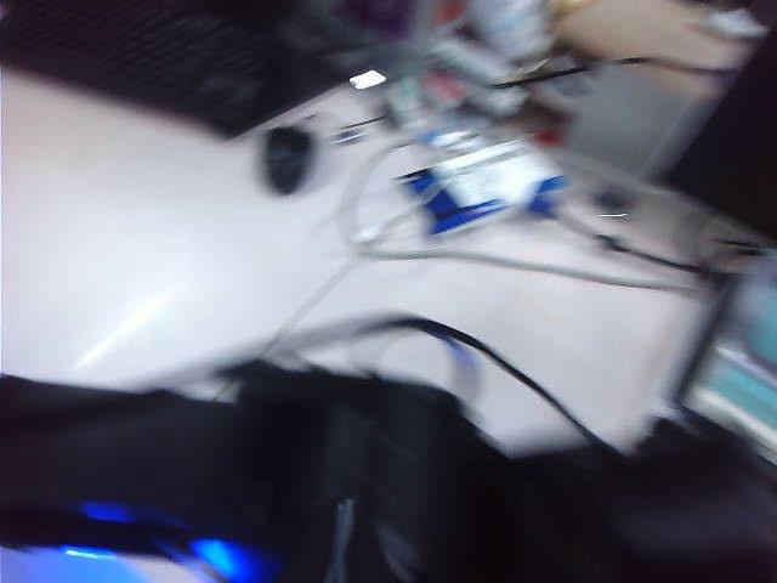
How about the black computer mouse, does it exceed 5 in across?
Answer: No
